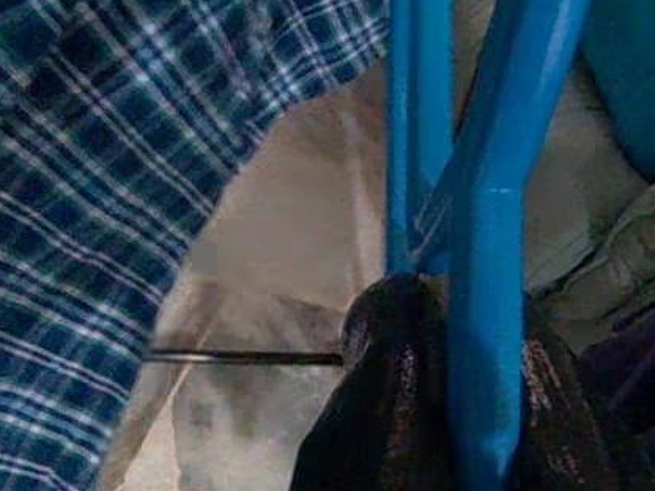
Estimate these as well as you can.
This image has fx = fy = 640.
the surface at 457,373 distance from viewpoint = 62 mm
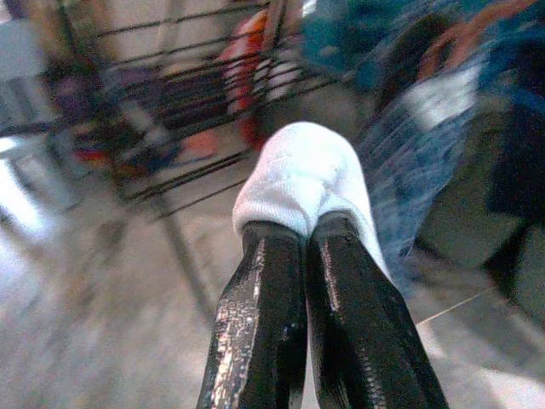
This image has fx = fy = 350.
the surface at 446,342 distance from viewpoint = 816 mm
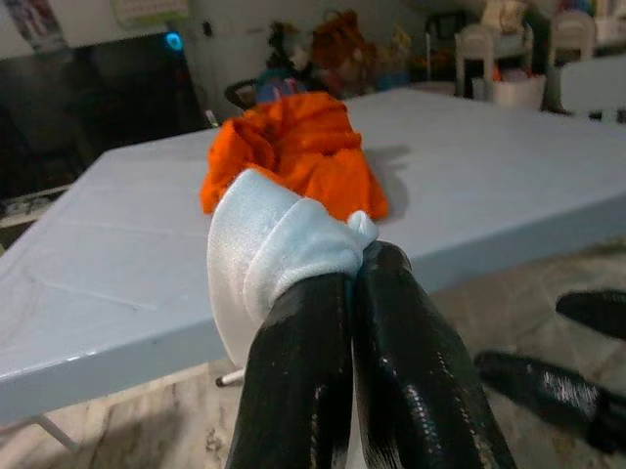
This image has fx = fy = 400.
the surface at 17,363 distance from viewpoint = 267 mm
